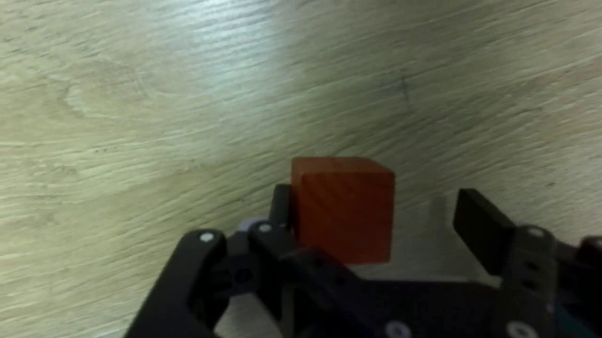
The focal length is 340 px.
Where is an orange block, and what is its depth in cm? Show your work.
Pixel: (345, 218)
Edges: (295, 210), (393, 210)
Span in the image = 393 − 295 = 98 px
Actual span ≈ 3.9 cm
Depth = focal length × actual span / span in the image = 340 × 3.9 / 98 = 13.5 cm
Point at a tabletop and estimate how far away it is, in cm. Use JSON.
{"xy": [141, 117], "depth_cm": 15.9}
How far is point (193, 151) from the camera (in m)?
0.16
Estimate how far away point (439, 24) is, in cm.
16.8
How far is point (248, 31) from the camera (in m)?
0.16
